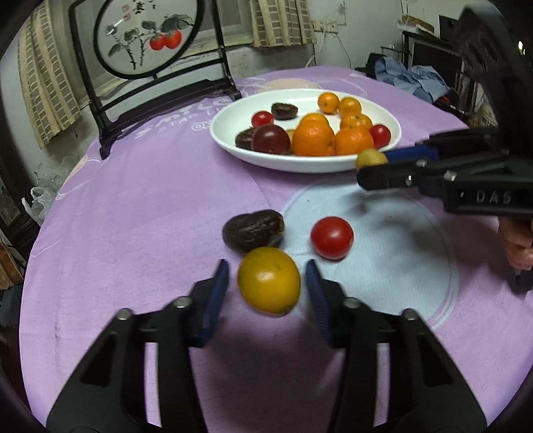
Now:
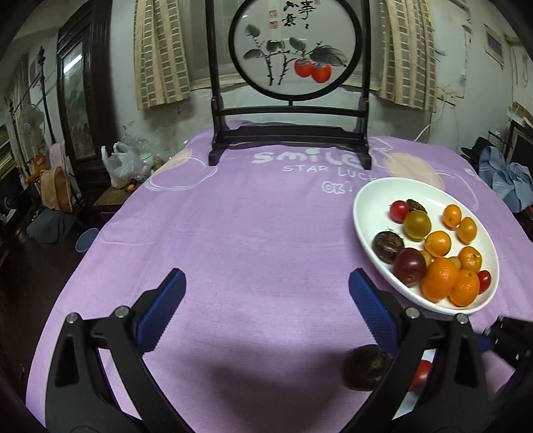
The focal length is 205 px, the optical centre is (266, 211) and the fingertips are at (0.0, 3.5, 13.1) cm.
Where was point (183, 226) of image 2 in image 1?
[84, 209]
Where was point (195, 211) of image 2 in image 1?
[92, 193]
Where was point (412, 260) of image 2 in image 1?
[267, 133]
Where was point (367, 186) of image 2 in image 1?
[227, 108]
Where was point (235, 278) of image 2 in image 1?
[124, 222]
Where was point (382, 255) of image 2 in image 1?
[243, 146]
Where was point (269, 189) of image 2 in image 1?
[148, 149]
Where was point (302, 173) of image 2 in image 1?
[175, 126]
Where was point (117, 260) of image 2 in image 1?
[45, 262]
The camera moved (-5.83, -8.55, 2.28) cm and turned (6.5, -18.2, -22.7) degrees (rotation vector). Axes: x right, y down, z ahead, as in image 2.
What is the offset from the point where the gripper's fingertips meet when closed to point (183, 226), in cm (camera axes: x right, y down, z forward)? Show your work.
Same point in image 1: (84, 209)
Lens distortion: too large to triangulate
Estimated depth ≈ 26.9 cm
Right of the camera ≈ -11.6 cm
Down from the camera ≈ 2.1 cm
From the fingertips = (right, down, depth) − fingertips = (-11.6, 2.1, 26.9) − (0.0, 3.5, 13.1) = (-11.6, -1.4, 13.8) cm
Would closing now pinch that exact spot? no
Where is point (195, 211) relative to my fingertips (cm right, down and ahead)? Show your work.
Same point in image 1: (92, 193)
Lens distortion: too large to triangulate
Estimated depth ≈ 29.6 cm
Right of the camera ≈ -10.7 cm
Down from the camera ≈ 0.0 cm
From the fingertips = (right, down, depth) − fingertips = (-10.7, 0.0, 29.6) − (0.0, 3.5, 13.1) = (-10.7, -3.5, 16.5) cm
Would closing now pinch that exact spot? no
